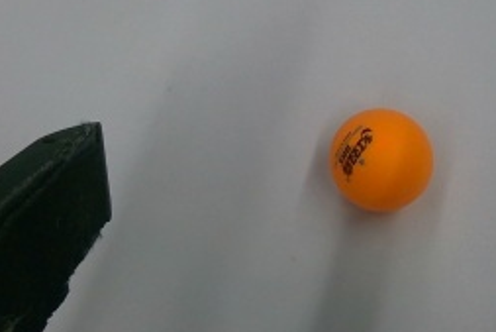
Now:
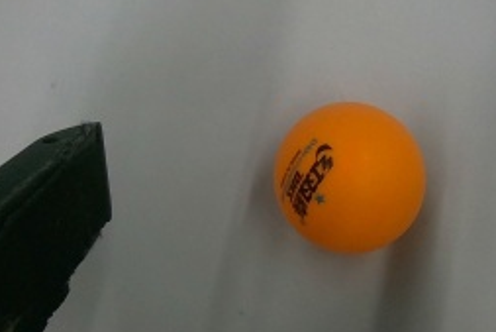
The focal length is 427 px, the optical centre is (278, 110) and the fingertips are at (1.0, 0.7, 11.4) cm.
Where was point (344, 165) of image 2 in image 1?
[379, 142]
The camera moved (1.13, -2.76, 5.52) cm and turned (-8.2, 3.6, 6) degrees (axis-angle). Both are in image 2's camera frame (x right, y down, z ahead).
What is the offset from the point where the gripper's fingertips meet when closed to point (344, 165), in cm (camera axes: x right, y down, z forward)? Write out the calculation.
Match in image 1: (379, 142)
Lens distortion: small
Corrected for the turn = (379, 142) rotated by (8.2, -3.6, -6) degrees = (351, 72)
Disparity in y = 72 - 165 = -93 px
Pixels from centre = 72 - 110 = -38 px
Depth = (focal length * move down - pixels from centre * move ahead) / disparity = (427 * (-2.76) - (-38) * 5.52) / (-93) = (-1178.52 - (-209.76)) / (-93) = -968.76 / (-93) = 10.4 cm
Right of the camera = (x - centre x) * depth / focal length = (344 - 278) * 10.4 / 427 = 1.6 cm
Down from the camera = (y - centre y) * depth / focal length = (165 - 110) * 10.4 / 427 = 1.3 cm
From the fingertips = (right, down, depth) - fingertips = (1.6, 1.3, 10.4) - (1.0, 0.7, 11.4) = (0.6, 0.6, -1.0) cm
Is that point where the fingertips would close? yes
